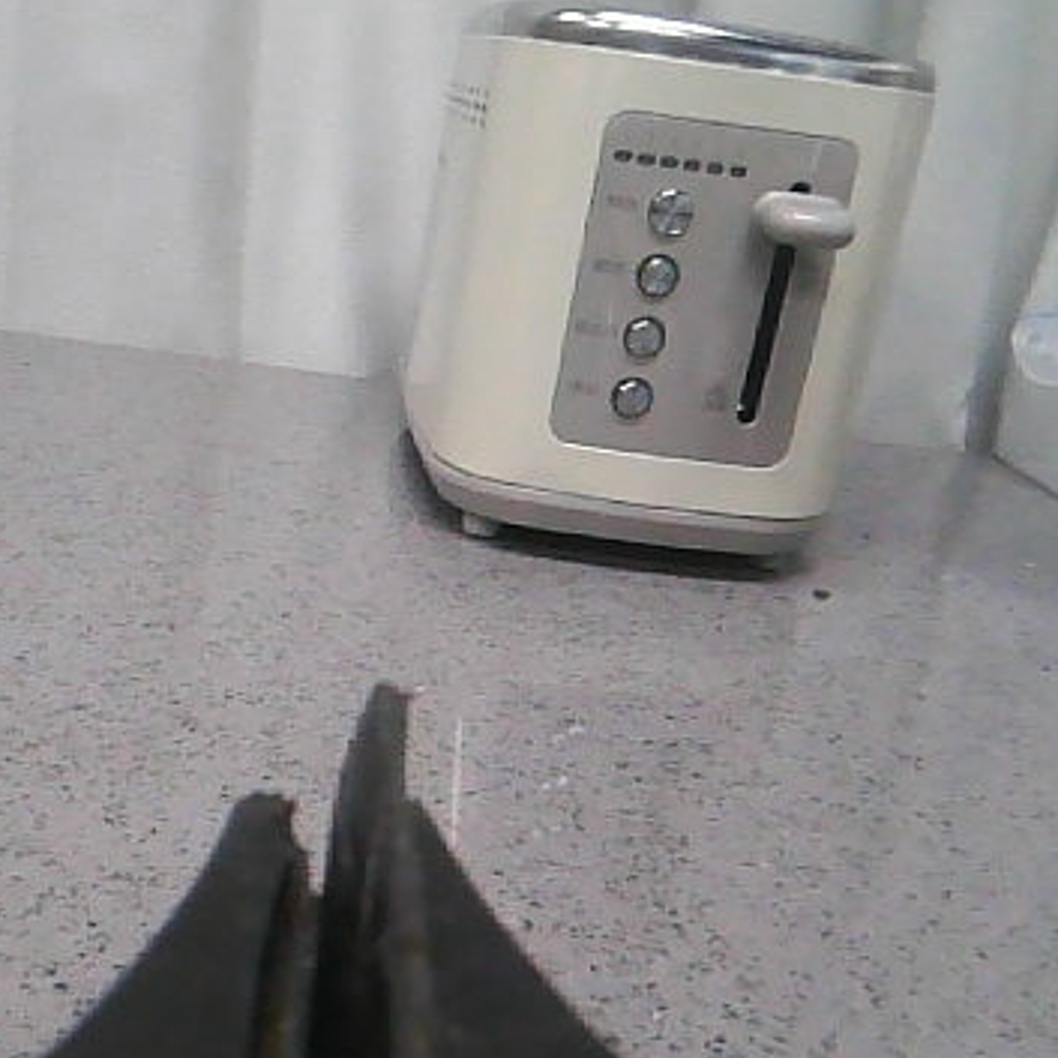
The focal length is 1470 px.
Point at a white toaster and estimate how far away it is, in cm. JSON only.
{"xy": [672, 199], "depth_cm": 47.4}
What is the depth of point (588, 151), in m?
0.47
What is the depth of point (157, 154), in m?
0.73
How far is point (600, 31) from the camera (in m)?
0.47
